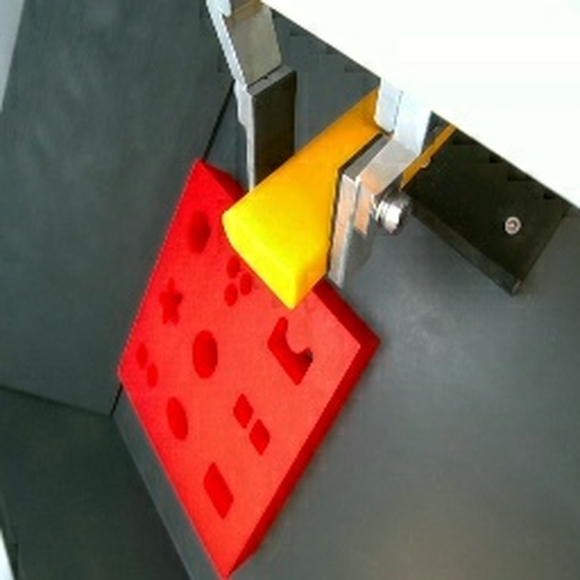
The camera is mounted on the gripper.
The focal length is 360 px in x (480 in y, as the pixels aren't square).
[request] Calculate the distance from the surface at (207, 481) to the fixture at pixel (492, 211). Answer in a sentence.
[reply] The Euclidean distance from the surface at (207, 481) to the fixture at pixel (492, 211) measures 31 cm.
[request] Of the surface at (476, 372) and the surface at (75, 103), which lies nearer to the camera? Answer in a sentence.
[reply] Of the surface at (476, 372) and the surface at (75, 103), the one in front from the camera's view is the surface at (476, 372).
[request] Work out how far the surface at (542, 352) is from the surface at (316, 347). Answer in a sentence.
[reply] The straight-line distance between the surface at (542, 352) and the surface at (316, 347) is 16 cm.
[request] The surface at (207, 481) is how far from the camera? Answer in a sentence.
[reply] Measured from the camera, the surface at (207, 481) is 36 cm away.
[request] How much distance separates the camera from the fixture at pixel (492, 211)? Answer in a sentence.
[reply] The distance from the camera to the fixture at pixel (492, 211) is 26 cm.
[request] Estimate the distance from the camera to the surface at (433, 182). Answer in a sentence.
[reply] The camera sees the surface at (433, 182) at a depth of 29 cm.
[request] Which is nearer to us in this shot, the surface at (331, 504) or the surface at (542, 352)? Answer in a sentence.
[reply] Between the surface at (542, 352) and the surface at (331, 504), the nearer to the camera turns out to be the surface at (542, 352).
